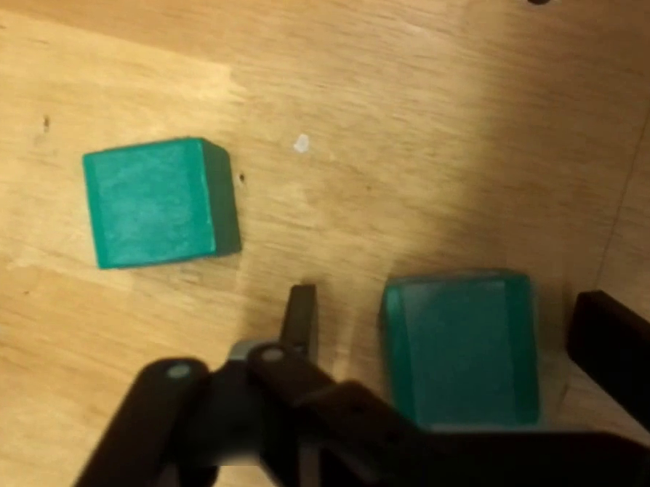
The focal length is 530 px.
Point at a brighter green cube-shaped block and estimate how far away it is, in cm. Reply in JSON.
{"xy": [153, 204], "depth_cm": 14.4}
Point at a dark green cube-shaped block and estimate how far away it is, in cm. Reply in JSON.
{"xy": [462, 348], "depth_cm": 13.5}
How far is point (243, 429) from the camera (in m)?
0.11
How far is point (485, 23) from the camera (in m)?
0.16
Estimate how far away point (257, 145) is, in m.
0.17
